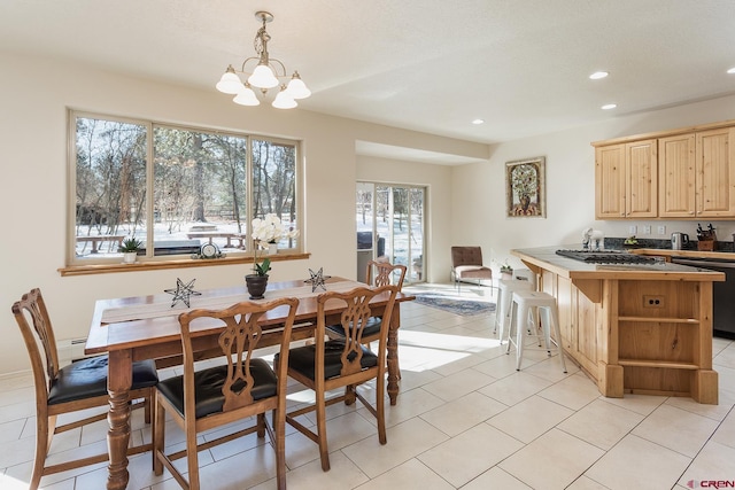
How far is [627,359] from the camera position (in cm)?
281

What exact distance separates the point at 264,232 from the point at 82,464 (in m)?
1.51

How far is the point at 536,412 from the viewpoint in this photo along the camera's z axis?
2.55m

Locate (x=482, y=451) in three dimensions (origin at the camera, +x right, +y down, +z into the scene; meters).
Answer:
(0.65, 1.16, 2.13)

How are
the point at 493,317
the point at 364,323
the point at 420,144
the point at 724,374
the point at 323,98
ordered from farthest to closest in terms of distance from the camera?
the point at 420,144 > the point at 493,317 > the point at 323,98 > the point at 724,374 > the point at 364,323

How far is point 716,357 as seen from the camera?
355 cm

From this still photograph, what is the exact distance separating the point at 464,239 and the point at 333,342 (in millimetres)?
5613

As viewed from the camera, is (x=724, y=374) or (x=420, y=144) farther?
(x=420, y=144)

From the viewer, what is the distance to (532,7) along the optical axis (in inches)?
99.3

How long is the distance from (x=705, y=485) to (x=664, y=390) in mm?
1120

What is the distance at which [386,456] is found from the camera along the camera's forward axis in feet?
6.87

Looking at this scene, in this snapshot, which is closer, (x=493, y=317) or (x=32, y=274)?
(x=32, y=274)

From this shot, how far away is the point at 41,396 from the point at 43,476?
0.50 metres

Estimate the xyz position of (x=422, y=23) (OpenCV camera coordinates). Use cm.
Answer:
(39, -159, 271)

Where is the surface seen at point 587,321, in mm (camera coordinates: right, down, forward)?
(1815, 635, 3119)

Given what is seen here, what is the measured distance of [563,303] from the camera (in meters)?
3.69

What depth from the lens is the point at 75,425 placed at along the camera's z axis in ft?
6.73

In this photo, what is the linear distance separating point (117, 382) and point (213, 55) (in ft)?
8.74

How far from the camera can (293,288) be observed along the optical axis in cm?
296

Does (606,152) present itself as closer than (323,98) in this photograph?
No

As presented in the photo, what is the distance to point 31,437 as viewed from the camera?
228cm

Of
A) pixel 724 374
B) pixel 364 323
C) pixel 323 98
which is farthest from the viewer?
pixel 323 98

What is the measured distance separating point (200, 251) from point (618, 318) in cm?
400
